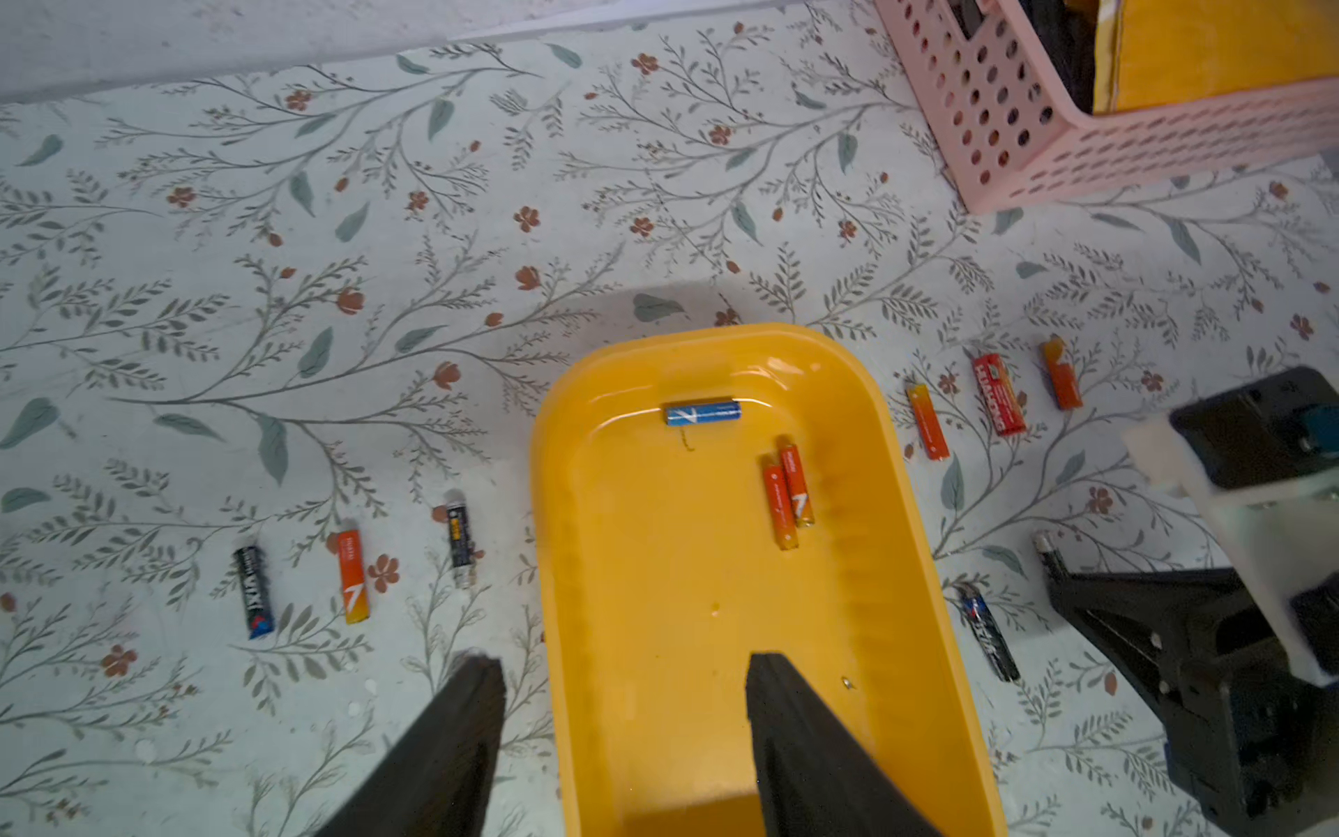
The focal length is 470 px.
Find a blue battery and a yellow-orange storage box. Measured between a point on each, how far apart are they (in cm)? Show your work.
Blue battery: pixel (701, 412), depth ~ 26.0 cm
Yellow-orange storage box: pixel (687, 616), depth ~ 24.3 cm
Gap in the image plane ~ 10.0 cm
Depth gap = 26.0 - 24.3 = 1.7 cm
Distance = sqrt(gap in the image plane**2 + depth gap**2) = sqrt(10.0**2 + 1.7**2) = 10.1 cm
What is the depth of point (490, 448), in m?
0.265
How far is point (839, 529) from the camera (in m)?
0.252
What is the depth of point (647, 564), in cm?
24.8
